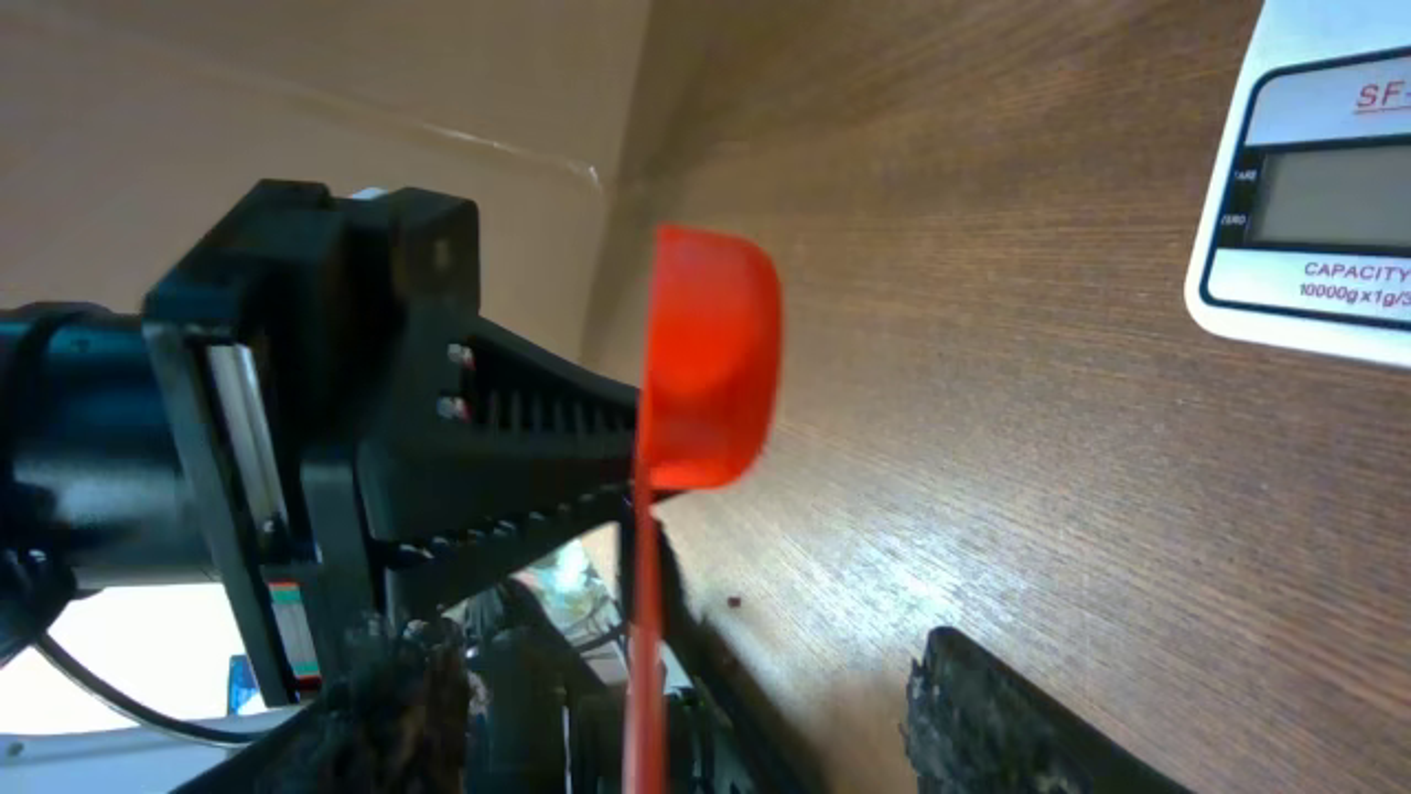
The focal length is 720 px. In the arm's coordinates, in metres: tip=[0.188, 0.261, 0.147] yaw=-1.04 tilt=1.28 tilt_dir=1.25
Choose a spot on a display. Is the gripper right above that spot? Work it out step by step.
Display: pixel (1334, 190)
Going straight down, the gripper lands at: (1359, 672)
Offset right in the picture ≈ 0.031 m, after correcting for the viewing angle (in raw pixels, the point is left of the landing spot)
Offset up in the picture ≈ 0.099 m
Picture right, in the arm's axes = (cos(yaw), sin(yaw)) = (cos(-1.04), sin(-1.04)) = (0.506, -0.862)
Picture up, in the arm's axes = (-sin(yaw), cos(yaw)) = (0.862, 0.506)
Move = offset right × picture right + offset up × picture up = 0.031 × (0.506, -0.862) + 0.099 × (0.862, 0.506) = (0.101, 0.023) m
New position = tip + move = (0.188, 0.261) + (0.101, 0.023) = (0.289, 0.284) m
Distance to move = √(0.101² + 0.023²) = 0.104 m
Lined up (within 0.02 m)? 0.104 ≥ 0.02, so no
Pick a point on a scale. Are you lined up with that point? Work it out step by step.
Scale: pixel (1301, 256)
Going straight down, the gripper lands at: (1359, 672)
Offset right in the picture ≈ 0.022 m, after correcting for the viewing angle (in raw pixels, the point is left of the landing spot)
Offset up in the picture ≈ 0.088 m
Picture right, in the arm's axes = (cos(yaw), sin(yaw)) = (cos(-1.04), sin(-1.04)) = (0.506, -0.862)
Picture up, in the arm's axes = (-sin(yaw), cos(yaw)) = (0.862, 0.506)
Move = offset right × picture right + offset up × picture up = 0.022 × (0.506, -0.862) + 0.088 × (0.862, 0.506) = (0.087, 0.026) m
New position = tip + move = (0.188, 0.261) + (0.087, 0.026) = (0.275, 0.287) m
Distance to move = √(0.087² + 0.026²) = 0.091 m
Lined up (within 0.02 m)? 0.091 ≥ 0.02, so no
